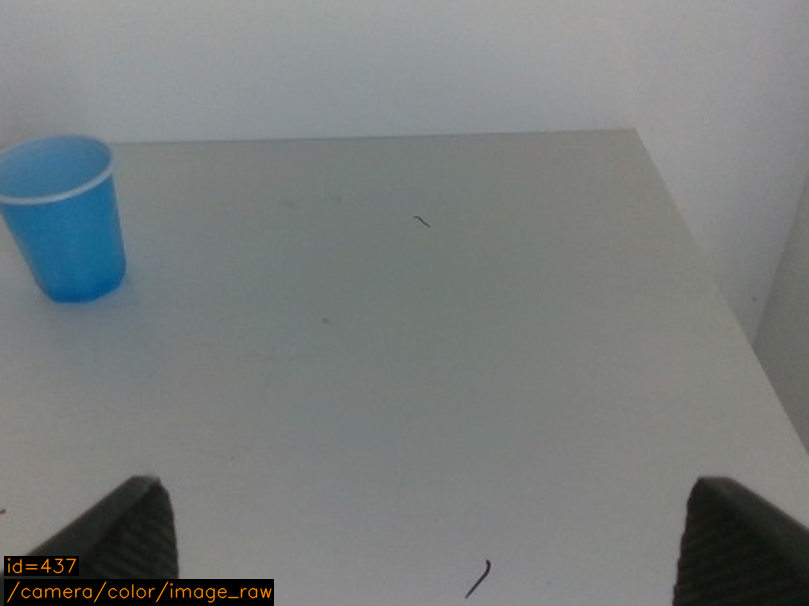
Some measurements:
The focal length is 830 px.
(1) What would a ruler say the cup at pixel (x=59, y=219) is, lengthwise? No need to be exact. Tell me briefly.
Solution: Roughly 0.09 meters at its longest.
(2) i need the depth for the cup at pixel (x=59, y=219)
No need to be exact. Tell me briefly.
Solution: 0.45 meters or so.
